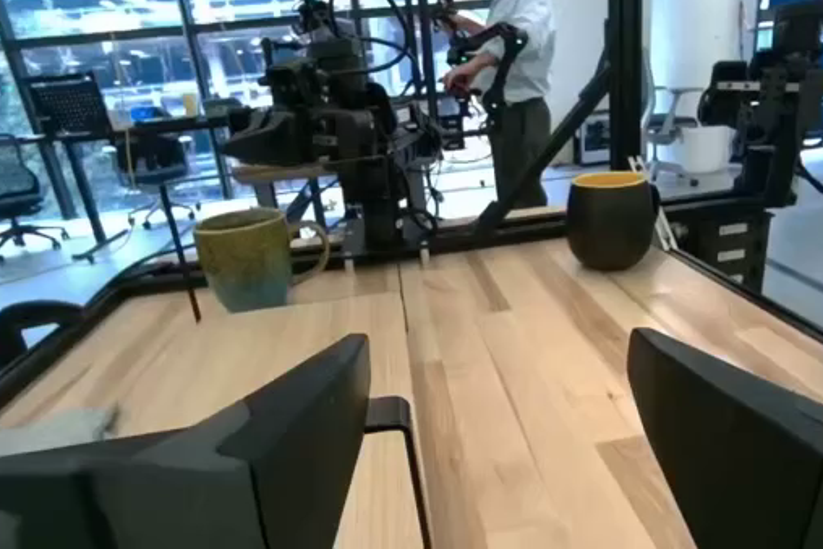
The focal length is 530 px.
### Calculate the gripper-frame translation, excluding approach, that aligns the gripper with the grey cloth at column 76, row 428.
Left 30.0 cm / down 20.4 cm.

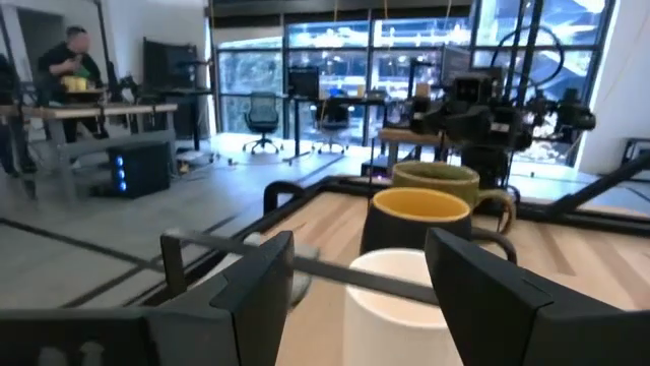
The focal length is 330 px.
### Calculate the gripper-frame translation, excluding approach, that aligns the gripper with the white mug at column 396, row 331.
Right 2.8 cm / down 8.5 cm.

